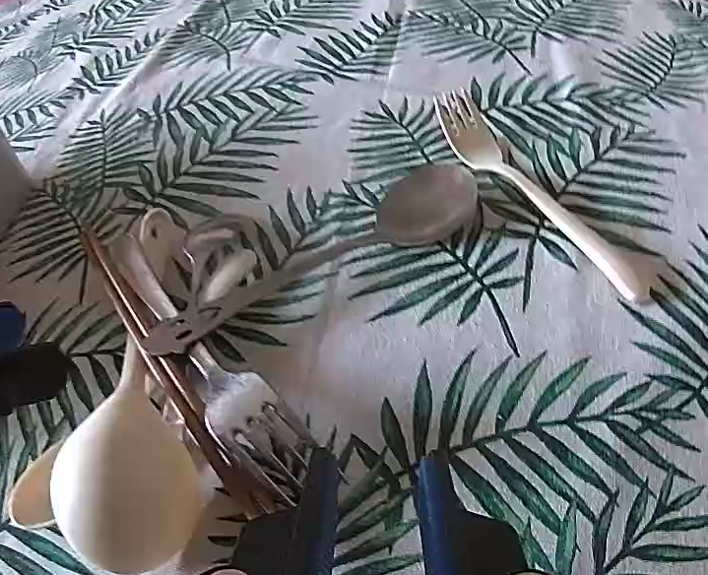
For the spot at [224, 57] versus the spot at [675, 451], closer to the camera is the spot at [675, 451].
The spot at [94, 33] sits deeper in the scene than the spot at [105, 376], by 27 centimeters.
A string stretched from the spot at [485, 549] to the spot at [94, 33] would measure 58 centimeters.
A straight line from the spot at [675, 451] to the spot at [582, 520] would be 5 centimeters long.
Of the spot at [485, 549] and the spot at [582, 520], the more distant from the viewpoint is the spot at [582, 520].
